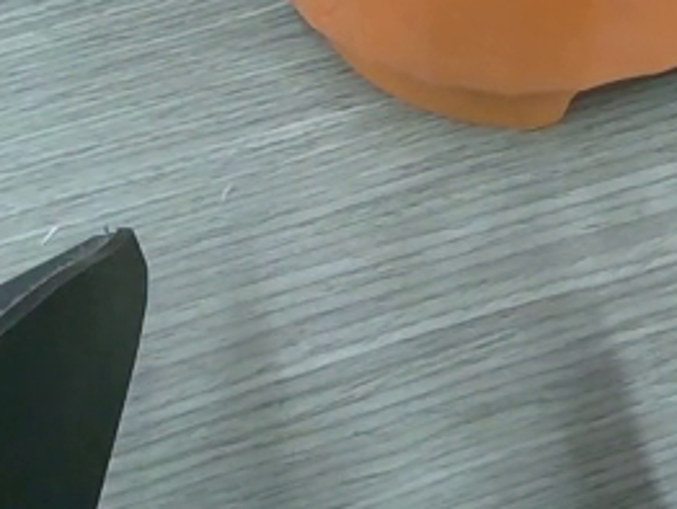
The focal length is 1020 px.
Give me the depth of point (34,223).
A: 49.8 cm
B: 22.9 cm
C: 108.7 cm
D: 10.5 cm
B
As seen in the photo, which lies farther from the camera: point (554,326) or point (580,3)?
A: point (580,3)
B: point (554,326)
B
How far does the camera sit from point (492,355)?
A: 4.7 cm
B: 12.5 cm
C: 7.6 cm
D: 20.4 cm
D
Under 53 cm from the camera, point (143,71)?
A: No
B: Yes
B
